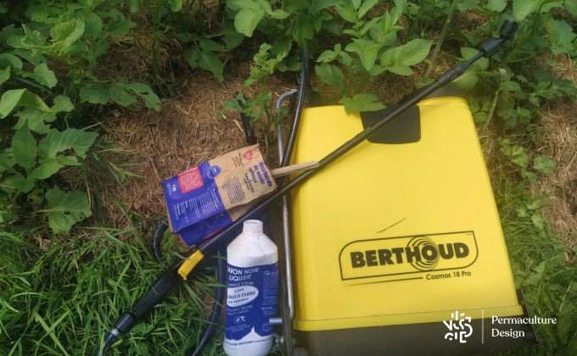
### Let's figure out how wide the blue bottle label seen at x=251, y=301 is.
3.4 inches

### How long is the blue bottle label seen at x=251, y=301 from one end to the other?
5.3 inches

